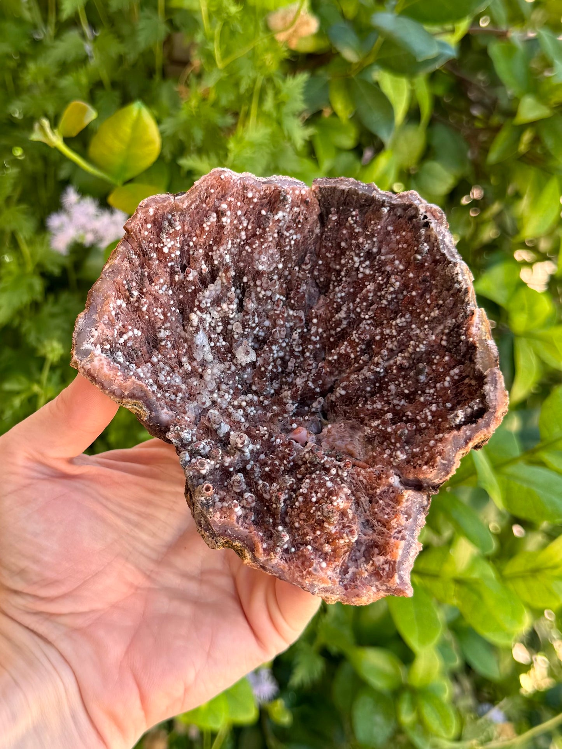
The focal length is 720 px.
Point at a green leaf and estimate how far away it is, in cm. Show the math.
Location: (126, 142)
Endpoints: (106, 171), (147, 110)
Apparent span = √((147 − 106)² + (171 − 110)²) = 73 px
Actual span ≈ 3.3 cm
Depth = focal length × actual span ÷ apparent span = 720 × 3.3 ÷ 73 = 32.5 cm
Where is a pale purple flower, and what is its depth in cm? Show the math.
Location: (83, 223)
Endpoints: (46, 222), (123, 223)
Apparent span = √((123 − 46)² + (223 − 222)²) = 77 px
Actual span ≈ 3.8 cm
Depth = focal length × actual span ÷ apparent span = 720 × 3.8 ÷ 77 = 35.5 cm
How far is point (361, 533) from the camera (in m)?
0.25
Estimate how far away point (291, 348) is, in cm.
29.0
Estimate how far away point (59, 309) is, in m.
0.39
